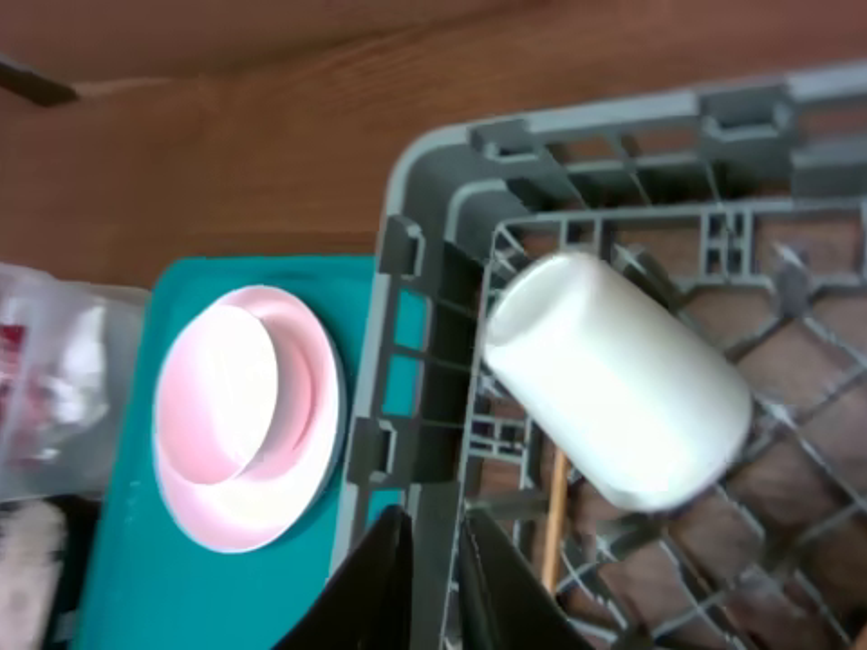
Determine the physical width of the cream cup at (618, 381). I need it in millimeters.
Approximately 62 mm
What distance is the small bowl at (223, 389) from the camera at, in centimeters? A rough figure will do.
Approximately 44 cm
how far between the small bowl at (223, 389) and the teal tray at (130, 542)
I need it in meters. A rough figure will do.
Approximately 0.16 m
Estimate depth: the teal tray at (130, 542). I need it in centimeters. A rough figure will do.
Approximately 48 cm
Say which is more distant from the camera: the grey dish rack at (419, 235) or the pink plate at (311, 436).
The pink plate
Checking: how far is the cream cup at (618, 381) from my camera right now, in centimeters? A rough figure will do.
Approximately 20 cm
